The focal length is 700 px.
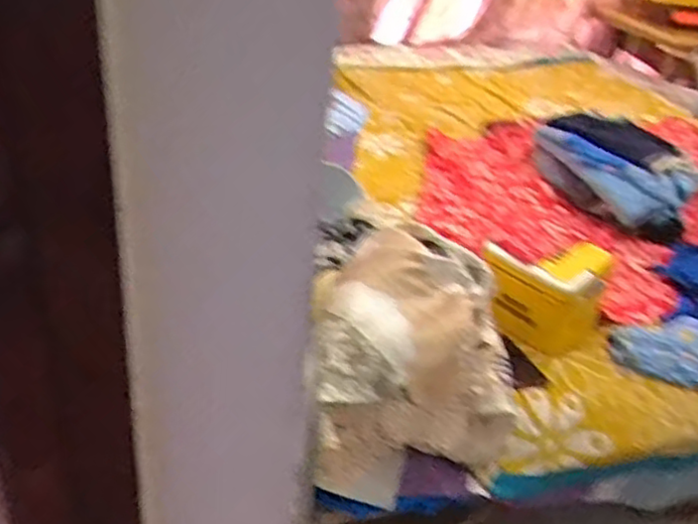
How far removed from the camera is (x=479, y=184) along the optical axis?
177.1 cm

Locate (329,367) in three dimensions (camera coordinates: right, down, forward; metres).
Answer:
(-0.026, 0.144, 0.952)

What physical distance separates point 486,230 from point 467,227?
0.07 m

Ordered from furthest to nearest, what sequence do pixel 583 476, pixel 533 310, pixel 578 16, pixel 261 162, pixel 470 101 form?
pixel 578 16 → pixel 470 101 → pixel 533 310 → pixel 583 476 → pixel 261 162

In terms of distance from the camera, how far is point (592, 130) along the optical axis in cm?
172.5

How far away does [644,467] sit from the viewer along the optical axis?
119.6 cm

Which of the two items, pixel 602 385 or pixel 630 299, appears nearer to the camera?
pixel 602 385

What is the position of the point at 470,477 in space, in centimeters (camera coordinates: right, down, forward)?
(18.3, 32.5, 105.4)

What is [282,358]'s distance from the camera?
0.46m

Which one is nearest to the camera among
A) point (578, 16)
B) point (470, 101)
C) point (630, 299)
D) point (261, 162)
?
point (261, 162)

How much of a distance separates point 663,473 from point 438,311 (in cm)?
55.9

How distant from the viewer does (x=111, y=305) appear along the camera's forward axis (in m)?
0.36

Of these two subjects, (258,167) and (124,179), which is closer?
(124,179)

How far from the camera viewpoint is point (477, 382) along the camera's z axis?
1010 millimetres

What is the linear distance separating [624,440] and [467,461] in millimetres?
309

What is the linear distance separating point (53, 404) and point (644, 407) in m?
1.10

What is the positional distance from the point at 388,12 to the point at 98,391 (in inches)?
90.42

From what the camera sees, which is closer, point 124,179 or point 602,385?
point 124,179

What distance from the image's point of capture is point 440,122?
2099 millimetres

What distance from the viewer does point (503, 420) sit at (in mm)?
1058

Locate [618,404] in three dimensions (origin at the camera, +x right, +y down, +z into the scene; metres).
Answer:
(0.462, 0.244, 1.203)

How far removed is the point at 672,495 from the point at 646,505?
51mm

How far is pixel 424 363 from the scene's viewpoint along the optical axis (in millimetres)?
963
